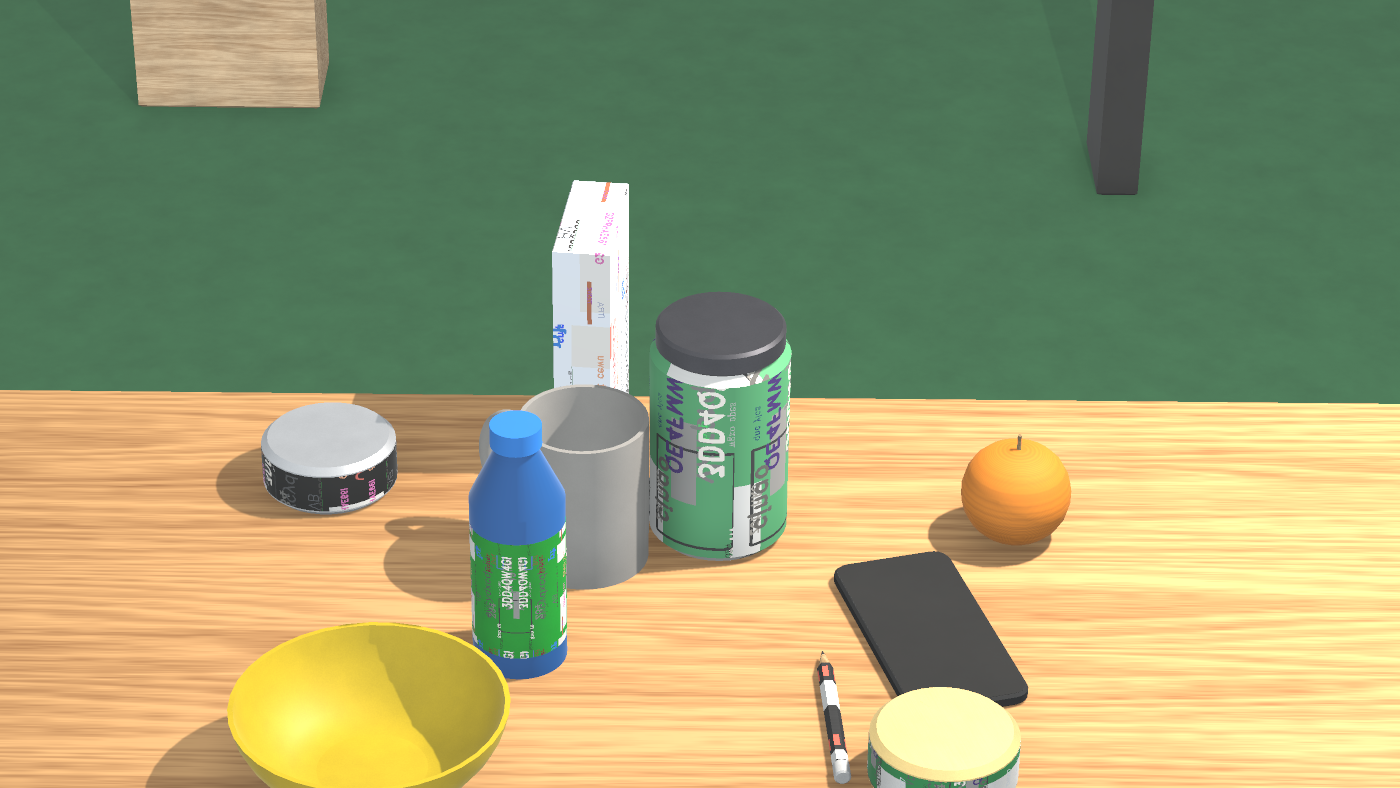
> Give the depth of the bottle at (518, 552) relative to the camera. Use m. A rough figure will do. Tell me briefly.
2.0 m from the camera.
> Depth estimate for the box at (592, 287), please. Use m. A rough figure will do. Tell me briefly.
I'd say 2.2 m.
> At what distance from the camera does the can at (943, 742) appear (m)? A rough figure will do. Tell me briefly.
About 1.9 m.
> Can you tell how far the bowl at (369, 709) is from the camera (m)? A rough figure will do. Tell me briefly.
It's roughly 2.0 m from the lens.
